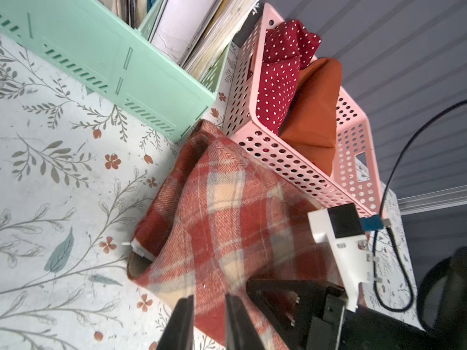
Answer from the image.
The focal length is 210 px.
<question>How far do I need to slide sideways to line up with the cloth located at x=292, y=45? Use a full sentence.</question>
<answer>In the left-right direction, the cloth located at x=292, y=45 is displaced from the claw by 14.0 cm right.</answer>
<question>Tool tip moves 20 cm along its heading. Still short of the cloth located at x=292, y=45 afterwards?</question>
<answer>yep</answer>
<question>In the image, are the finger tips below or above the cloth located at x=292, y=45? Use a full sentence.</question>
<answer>The finger tips appear below the cloth located at x=292, y=45 in the image.</answer>
